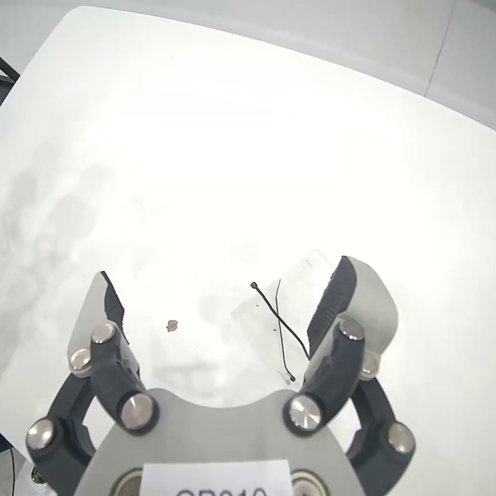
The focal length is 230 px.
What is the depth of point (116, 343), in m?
0.074
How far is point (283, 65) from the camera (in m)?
0.262
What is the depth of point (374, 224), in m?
0.224
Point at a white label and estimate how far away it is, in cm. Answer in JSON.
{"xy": [218, 479], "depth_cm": 4.6}
